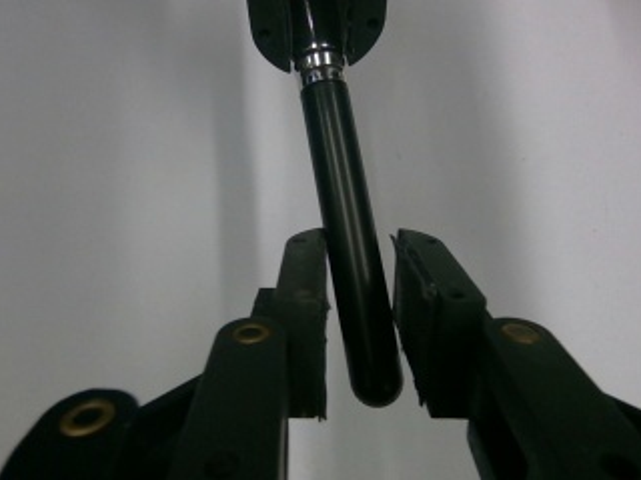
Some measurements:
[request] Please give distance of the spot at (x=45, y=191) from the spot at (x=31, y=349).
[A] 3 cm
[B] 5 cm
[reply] B
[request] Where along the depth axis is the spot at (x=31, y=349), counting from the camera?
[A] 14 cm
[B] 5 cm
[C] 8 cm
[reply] A
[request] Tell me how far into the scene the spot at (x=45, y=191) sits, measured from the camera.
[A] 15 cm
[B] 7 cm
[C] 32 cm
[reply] A
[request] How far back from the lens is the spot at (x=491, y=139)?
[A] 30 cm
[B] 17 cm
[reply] B
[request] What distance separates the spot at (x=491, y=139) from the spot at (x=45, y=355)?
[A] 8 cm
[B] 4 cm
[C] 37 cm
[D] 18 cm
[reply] D
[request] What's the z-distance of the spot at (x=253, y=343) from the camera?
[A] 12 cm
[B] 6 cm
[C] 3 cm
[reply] B
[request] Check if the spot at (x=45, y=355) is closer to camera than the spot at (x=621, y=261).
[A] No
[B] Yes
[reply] B
